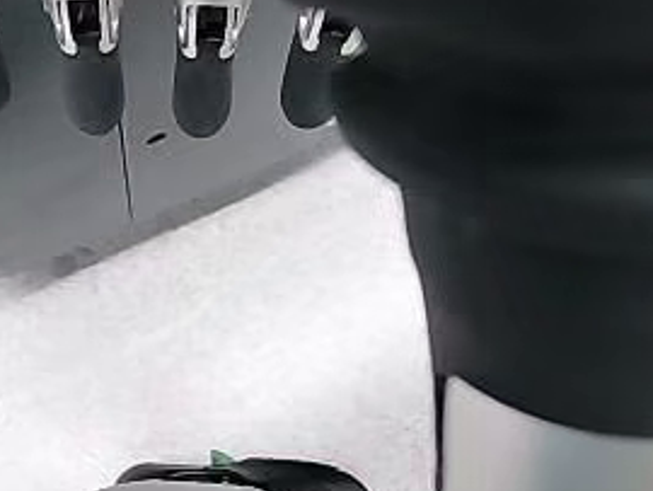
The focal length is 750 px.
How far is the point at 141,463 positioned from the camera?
0.538 m

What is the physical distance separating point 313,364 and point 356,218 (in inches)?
4.92

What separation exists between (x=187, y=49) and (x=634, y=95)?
142mm

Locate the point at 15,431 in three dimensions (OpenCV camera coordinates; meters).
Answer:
(-0.232, 0.138, 0.527)

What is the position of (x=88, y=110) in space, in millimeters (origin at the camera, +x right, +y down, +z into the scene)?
(-62, -35, 194)

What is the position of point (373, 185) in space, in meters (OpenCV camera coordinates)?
(0.036, -0.048, 0.643)

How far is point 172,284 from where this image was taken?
586 mm

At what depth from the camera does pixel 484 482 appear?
0.244 ft

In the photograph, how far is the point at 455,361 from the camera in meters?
0.071

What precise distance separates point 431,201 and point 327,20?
0.112m

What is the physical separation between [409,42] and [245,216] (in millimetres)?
558

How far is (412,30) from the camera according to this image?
0.061 meters

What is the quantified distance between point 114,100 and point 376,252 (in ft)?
1.447

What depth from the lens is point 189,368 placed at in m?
0.567

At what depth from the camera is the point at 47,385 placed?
542 millimetres

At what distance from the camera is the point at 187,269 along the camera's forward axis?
1.942ft

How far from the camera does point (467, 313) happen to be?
2.67 inches
